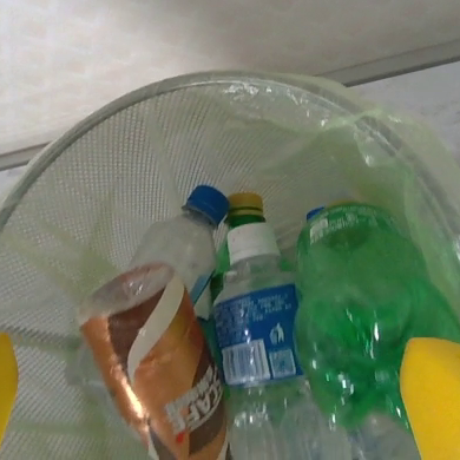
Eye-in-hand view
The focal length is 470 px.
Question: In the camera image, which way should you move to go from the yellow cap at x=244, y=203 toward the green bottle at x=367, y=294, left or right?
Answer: right

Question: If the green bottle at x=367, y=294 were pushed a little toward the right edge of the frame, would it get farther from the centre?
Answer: yes

